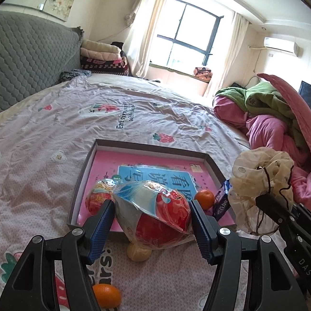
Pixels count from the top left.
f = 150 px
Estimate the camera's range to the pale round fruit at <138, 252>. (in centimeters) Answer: 15.7 cm
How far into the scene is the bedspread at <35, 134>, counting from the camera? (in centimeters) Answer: 30.8 cm
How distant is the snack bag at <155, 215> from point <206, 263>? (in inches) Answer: 6.8 in
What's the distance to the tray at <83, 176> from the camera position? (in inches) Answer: 9.4 in
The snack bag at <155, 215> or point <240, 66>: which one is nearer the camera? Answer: the snack bag at <155, 215>
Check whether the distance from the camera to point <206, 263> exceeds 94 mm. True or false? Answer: true
